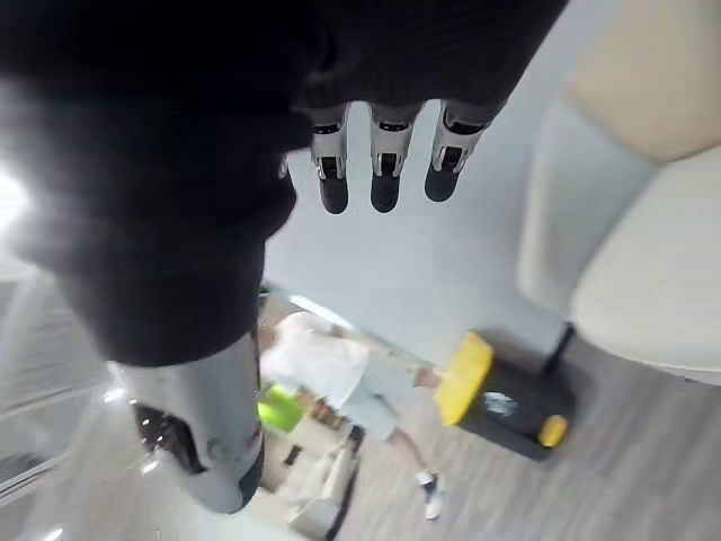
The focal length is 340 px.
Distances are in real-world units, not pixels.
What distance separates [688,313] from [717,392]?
54.9 cm

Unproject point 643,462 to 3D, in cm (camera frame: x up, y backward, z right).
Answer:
(-52.2, -96.0, 83.4)

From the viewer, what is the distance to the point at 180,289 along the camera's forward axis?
62mm

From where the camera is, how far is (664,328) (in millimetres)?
606

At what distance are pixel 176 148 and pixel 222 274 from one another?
0.026 metres

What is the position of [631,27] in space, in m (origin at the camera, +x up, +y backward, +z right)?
(0.457, -0.601, 0.502)

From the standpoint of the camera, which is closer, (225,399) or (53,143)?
(53,143)

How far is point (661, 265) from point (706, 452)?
52.6 cm

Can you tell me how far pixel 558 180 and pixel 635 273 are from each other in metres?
0.304

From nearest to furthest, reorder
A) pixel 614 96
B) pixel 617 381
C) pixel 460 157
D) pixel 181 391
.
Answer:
1. pixel 181 391
2. pixel 460 157
3. pixel 614 96
4. pixel 617 381

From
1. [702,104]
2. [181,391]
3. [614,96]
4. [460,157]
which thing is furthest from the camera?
[614,96]

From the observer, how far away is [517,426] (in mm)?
1198

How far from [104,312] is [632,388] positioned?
1.495m

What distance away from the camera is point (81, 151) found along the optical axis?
0.041m

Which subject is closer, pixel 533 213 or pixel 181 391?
pixel 181 391

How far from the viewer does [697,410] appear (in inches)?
34.81

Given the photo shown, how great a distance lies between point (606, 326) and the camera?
2.473 ft

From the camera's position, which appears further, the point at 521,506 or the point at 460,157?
the point at 521,506

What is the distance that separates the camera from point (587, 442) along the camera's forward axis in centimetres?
121.1

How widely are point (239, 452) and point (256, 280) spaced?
138 millimetres

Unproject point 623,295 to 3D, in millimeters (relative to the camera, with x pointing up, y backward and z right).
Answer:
(-33, -758, 604)

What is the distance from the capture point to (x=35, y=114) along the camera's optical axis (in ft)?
0.123

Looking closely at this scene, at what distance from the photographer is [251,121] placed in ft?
0.146
